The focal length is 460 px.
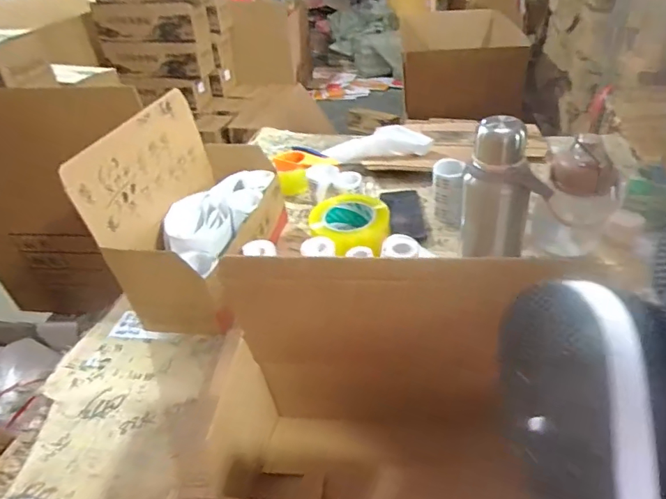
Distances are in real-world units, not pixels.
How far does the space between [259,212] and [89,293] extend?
895 mm

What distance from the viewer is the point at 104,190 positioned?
0.630 m

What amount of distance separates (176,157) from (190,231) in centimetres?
13.5

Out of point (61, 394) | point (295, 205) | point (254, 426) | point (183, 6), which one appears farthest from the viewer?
point (183, 6)

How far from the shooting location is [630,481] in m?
0.157

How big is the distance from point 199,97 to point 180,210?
1.034 metres

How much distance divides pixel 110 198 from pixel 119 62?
1.286 m

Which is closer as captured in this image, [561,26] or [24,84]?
[24,84]

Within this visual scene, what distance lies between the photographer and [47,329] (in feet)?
3.679

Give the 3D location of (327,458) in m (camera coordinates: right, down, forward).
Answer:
(-0.003, 0.221, 0.494)

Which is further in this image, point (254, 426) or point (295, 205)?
point (295, 205)

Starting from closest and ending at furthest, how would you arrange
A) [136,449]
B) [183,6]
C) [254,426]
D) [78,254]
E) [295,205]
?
[254,426]
[136,449]
[295,205]
[78,254]
[183,6]

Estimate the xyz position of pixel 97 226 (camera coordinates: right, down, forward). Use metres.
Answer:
(-0.292, -0.029, 0.623)

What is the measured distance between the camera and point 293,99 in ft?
5.440

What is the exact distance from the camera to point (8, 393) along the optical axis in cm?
107.6

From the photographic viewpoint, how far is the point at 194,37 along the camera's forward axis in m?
1.568

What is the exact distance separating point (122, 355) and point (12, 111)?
70.9 centimetres

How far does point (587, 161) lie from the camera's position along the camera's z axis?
637 mm

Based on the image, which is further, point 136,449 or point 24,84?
point 24,84

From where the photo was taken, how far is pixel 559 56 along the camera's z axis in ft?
7.849

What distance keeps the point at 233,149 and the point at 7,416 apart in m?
0.765

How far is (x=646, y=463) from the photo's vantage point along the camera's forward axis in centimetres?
15.7

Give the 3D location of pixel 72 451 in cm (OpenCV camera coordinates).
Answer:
(-29.5, 23.3, 57.1)
